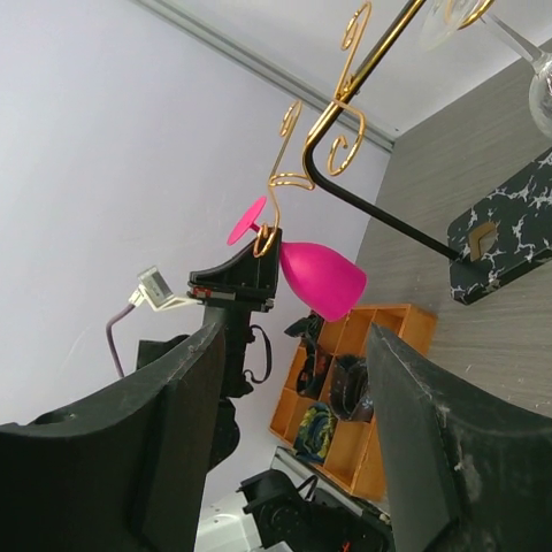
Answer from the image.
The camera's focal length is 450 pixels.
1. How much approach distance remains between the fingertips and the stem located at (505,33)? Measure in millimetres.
220 millimetres ahead.
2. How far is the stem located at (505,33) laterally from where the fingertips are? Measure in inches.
Roughly 5.2 inches right for the stem located at (505,33).
